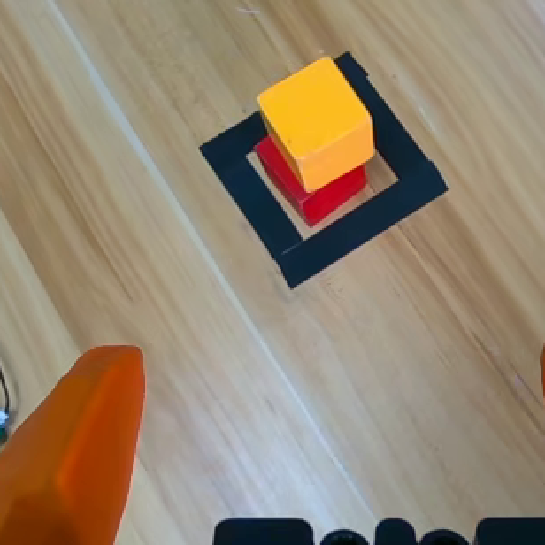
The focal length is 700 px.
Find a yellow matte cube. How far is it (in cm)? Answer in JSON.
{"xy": [319, 121], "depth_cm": 30.7}
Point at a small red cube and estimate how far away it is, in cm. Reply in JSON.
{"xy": [319, 204], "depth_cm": 36.8}
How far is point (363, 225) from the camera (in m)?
0.382
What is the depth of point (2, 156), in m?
0.415
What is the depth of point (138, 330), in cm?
38.6
